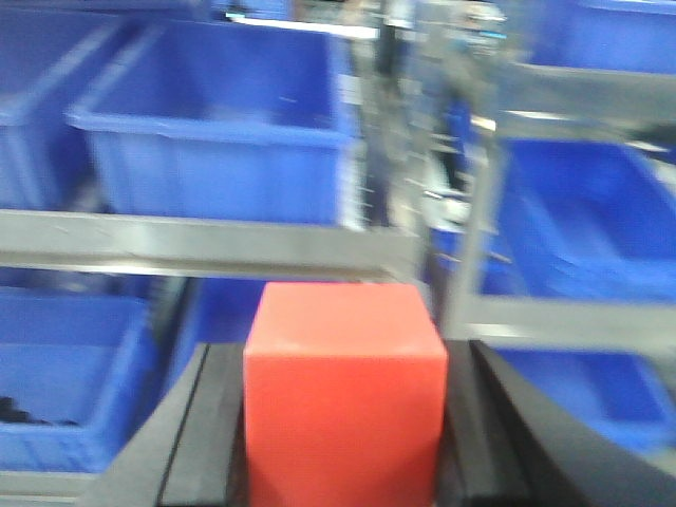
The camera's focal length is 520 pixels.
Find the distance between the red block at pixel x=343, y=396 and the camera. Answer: 8.9 cm
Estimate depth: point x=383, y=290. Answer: 11.0 cm
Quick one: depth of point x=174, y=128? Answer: 66.6 cm
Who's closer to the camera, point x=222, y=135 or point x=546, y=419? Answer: point x=546, y=419
